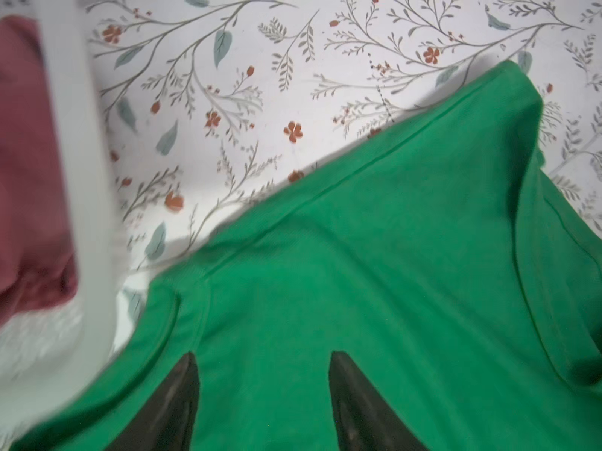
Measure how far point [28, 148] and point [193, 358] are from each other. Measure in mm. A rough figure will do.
152 millimetres.
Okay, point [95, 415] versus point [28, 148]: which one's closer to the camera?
Point [28, 148].
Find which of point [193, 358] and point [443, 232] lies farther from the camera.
Point [443, 232].
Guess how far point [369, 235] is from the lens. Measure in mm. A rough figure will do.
218 millimetres.
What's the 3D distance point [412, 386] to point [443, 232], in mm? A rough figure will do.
120 millimetres.
